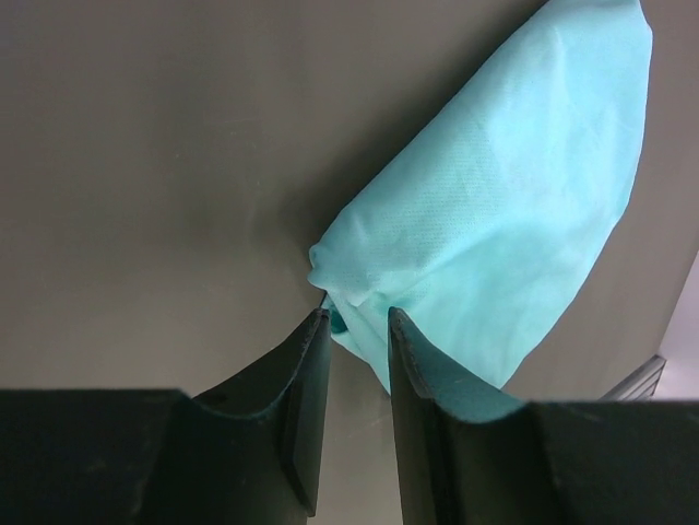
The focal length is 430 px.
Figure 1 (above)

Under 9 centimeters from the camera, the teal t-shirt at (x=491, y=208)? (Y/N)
N
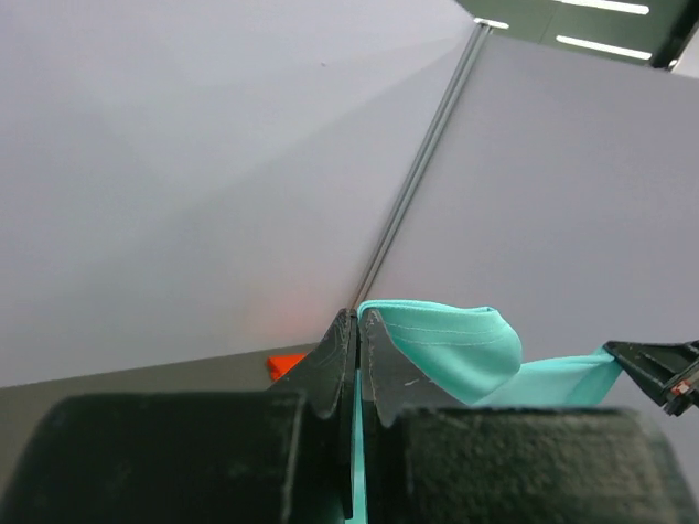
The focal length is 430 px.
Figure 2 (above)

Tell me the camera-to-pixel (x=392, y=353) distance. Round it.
about 10 centimeters
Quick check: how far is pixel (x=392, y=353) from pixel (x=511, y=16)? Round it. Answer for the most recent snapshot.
about 374 centimeters
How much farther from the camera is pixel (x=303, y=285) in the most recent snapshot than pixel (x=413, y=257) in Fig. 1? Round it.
94 centimeters
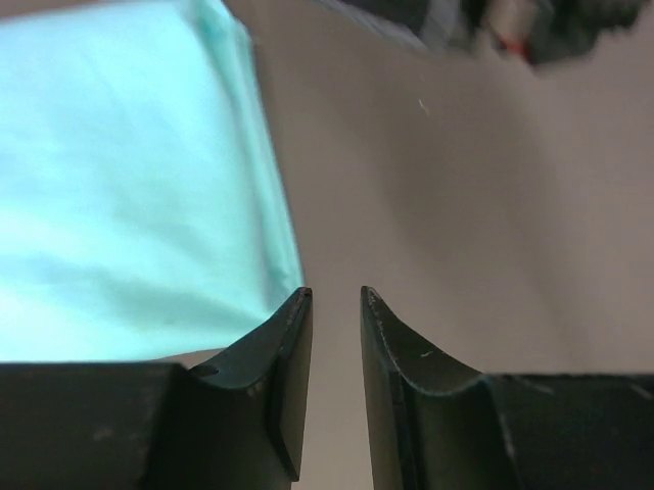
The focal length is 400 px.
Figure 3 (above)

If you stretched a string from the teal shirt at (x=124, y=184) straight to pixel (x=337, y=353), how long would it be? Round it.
about 16 centimeters
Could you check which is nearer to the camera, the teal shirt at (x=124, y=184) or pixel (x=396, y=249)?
the teal shirt at (x=124, y=184)
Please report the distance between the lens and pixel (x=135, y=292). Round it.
about 21 centimeters
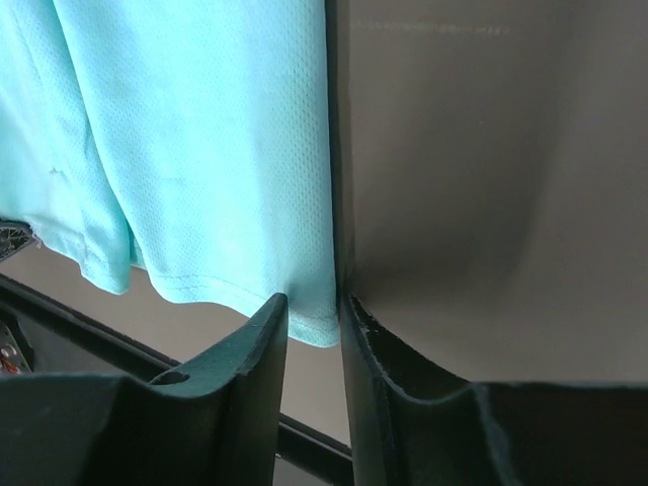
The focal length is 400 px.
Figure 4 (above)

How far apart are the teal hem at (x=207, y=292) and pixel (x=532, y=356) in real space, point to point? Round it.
about 13 centimeters
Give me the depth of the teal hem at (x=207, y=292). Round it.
about 18 centimeters
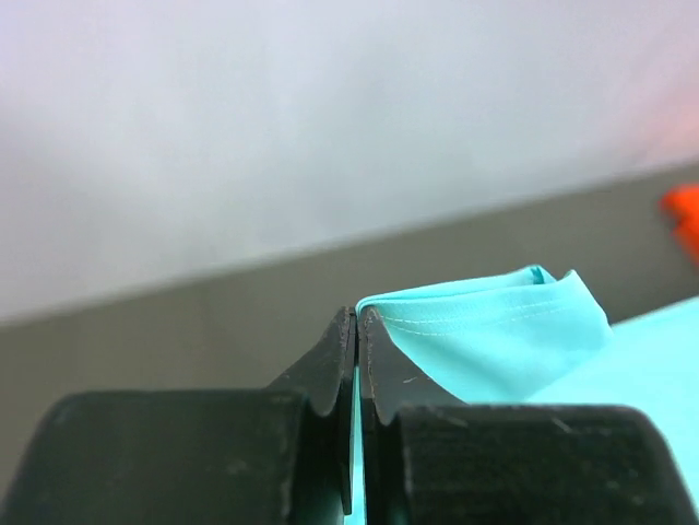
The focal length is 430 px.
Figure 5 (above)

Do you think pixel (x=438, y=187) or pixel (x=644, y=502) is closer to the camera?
pixel (x=644, y=502)
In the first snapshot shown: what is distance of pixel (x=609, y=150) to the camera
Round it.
about 25 centimeters
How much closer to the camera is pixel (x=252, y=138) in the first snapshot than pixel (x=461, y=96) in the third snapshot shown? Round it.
7 centimeters
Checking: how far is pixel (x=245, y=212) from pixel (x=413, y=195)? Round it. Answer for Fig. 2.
about 48 centimeters
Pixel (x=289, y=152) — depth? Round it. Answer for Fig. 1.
about 17 centimeters
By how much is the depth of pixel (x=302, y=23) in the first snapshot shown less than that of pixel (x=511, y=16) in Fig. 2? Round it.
298 centimeters
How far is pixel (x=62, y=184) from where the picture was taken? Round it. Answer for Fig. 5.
about 33 centimeters
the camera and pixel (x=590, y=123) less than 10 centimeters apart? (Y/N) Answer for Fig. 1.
N
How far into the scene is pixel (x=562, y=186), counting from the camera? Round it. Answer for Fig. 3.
about 24 centimeters
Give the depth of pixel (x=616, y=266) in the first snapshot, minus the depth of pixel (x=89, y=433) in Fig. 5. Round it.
40 centimeters
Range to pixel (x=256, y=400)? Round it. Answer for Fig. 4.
about 7 centimeters
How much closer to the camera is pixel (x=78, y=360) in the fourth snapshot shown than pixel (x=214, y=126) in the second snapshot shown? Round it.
42 centimeters
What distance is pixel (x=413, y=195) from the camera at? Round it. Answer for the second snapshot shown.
about 115 centimeters
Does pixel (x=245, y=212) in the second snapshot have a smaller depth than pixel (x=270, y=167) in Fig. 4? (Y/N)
N
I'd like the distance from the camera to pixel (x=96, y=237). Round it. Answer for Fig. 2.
about 73 centimeters
